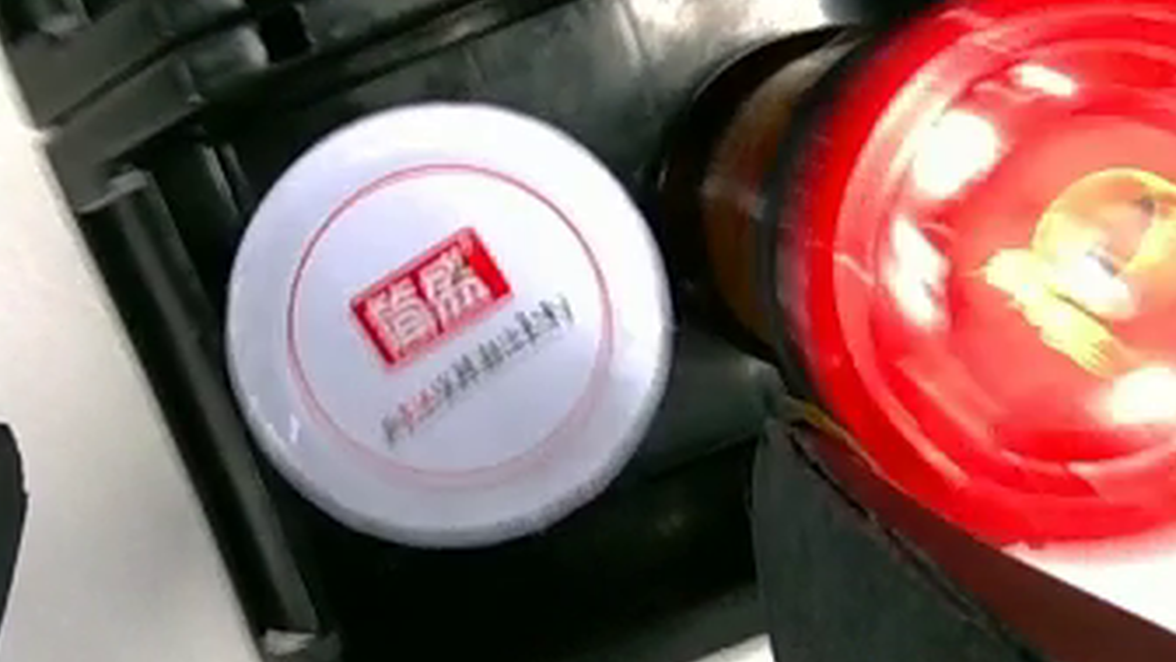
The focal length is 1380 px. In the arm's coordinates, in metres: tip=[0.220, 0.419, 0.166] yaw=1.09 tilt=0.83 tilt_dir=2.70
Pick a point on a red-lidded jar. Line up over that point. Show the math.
Red-lidded jar: pixel (1107, 250)
Where the gripper would land: (405, 415)
Gap right in the picture: about 0.077 m
Gap up in the picture: about 0.022 m
Picture right, in the arm's axes = (cos(yaw), sin(yaw)) = (cos(1.09), sin(1.09)) = (0.462, 0.887)
Picture up, in the arm's axes = (-sin(yaw), cos(yaw)) = (-0.887, 0.462)
Move = gap right * picture right + gap up * picture up = 0.077 * (0.462, 0.887) + 0.022 * (-0.887, 0.462) = (0.016, 0.078) m
New position = tip + move = (0.220, 0.419) + (0.016, 0.078) = (0.236, 0.497) m
Length of the move = sqrt(0.016^2 + 0.078^2) = 0.080 m
Lined up before the move (within 0.02 m)? 0.080 >= 0.02, so no
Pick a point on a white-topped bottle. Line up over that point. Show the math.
White-topped bottle: pixel (449, 320)
Where the gripper would land: (405, 415)
Gap right in the picture: about 0.006 m
Gap up in the picture: about 0.012 m
Picture right, in the arm's axes = (cos(yaw), sin(yaw)) = (cos(1.09), sin(1.09)) = (0.462, 0.887)
Picture up, in the arm's axes = (-sin(yaw), cos(yaw)) = (-0.887, 0.462)
Move = gap right * picture right + gap up * picture up = 0.006 * (0.462, 0.887) + 0.012 * (-0.887, 0.462) = (-0.008, 0.011) m
New position = tip + move = (0.220, 0.419) + (-0.008, 0.011) = (0.212, 0.430) m
Length of the move = sqrt((-0.008)^2 + 0.011^2) = 0.014 m
Lined up before the move (within 0.02 m)? 0.014 < 0.02, so yes
